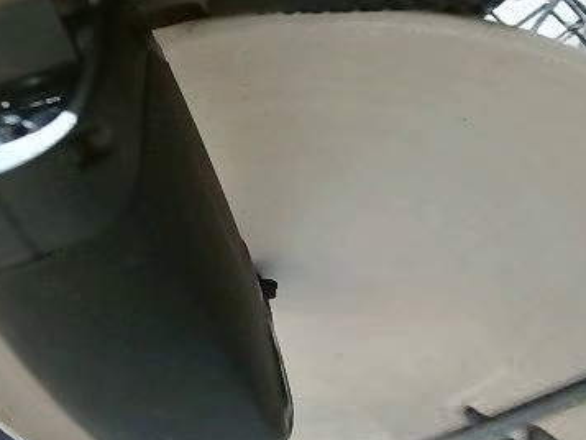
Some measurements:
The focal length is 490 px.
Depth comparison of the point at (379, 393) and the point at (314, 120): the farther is the point at (379, 393).
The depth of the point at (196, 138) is 6.5 cm.
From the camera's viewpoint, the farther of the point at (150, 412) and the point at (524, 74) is the point at (524, 74).
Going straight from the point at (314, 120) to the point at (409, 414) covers 12.8 cm.
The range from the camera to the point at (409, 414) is 19.2 cm.
